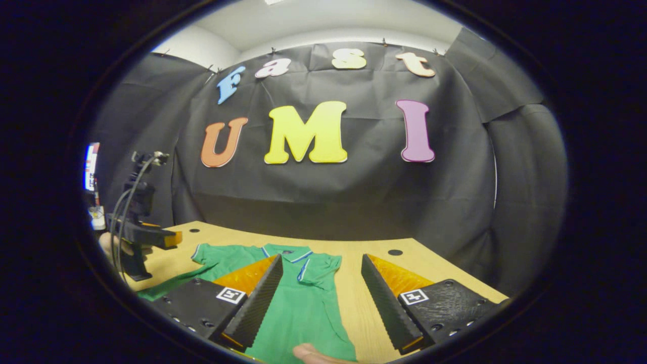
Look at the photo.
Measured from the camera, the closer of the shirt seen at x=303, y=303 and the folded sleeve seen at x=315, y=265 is the shirt.
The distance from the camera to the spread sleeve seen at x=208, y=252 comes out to 0.383 m.
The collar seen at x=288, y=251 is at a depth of 0.501 m.
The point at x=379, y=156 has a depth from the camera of 0.578 m.
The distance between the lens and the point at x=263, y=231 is 0.674 m.
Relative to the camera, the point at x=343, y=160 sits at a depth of 0.610 m.
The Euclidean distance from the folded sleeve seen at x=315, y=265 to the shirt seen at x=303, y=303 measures 0.169 m.
